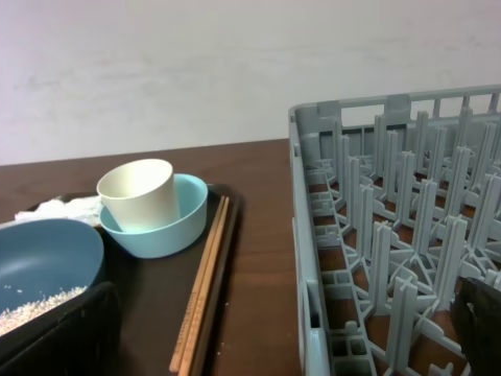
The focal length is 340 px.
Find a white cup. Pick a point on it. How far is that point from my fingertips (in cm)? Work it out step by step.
Where the fingertips would meet: at (281, 311), depth: about 9.5 cm
White cup: at (128, 202), depth: about 31.8 cm
Forward = object depth - fingertip depth = 31.8 - 9.5 = 22.3 cm
Right of the fingertips: about -14.4 cm
Down from the fingertips: about -2.0 cm
Straight-line distance = sqrt(forward^2 + right^2 + down^2) = sqrt(22.3^2 + (-14.4)^2 + (-2.0)^2) = 26.6 cm
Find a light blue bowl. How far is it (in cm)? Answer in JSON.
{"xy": [156, 243], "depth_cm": 34.5}
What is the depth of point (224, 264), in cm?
34.8
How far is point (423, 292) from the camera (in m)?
0.282
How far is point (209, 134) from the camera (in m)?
0.617
